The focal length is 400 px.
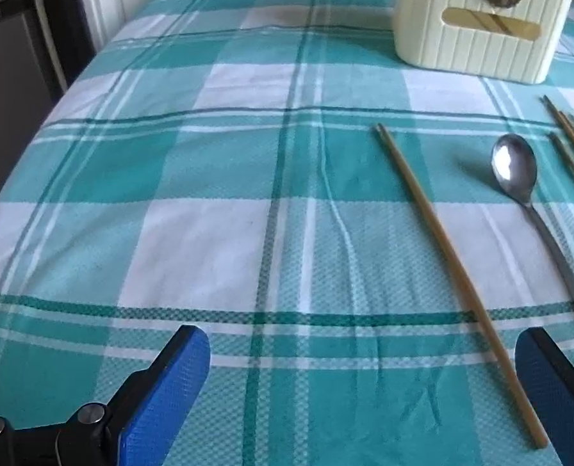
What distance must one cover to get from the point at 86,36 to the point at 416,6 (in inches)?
26.72

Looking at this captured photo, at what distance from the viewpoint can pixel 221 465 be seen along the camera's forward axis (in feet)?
0.47

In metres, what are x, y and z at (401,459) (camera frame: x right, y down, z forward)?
(0.043, 0.094, 0.139)

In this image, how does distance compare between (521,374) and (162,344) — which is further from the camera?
(162,344)

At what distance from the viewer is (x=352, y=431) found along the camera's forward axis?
0.15 metres

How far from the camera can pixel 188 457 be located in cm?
14.6

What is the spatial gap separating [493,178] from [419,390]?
156mm

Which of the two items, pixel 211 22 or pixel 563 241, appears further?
pixel 211 22

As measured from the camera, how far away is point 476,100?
0.30m

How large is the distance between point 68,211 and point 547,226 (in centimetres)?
31.4

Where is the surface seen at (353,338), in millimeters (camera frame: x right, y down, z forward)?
(30, 49, 178)

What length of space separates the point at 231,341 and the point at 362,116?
192mm

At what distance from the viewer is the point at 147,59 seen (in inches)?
14.75

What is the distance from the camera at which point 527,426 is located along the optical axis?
0.14 metres

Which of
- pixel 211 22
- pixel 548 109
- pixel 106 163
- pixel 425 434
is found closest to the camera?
pixel 425 434

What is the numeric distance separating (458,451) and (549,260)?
0.13 metres

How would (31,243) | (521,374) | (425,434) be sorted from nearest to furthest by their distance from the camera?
(521,374), (425,434), (31,243)

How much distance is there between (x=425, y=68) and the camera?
1.096 feet

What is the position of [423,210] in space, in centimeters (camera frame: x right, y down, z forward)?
(7.9, -1.3, 22.2)

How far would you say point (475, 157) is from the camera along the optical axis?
0.25 metres

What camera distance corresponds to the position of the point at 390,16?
1.387 feet

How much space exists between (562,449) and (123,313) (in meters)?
0.20

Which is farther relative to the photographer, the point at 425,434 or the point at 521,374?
the point at 425,434
